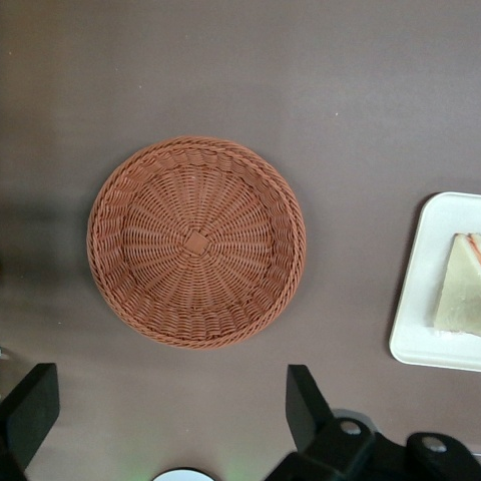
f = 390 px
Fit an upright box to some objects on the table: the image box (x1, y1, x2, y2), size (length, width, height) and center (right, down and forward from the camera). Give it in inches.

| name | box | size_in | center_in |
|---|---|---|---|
| round brown wicker basket | [87, 136, 306, 349] | [11.2, 11.1, 2.3] | [-2.4, 0.2, 21.3] |

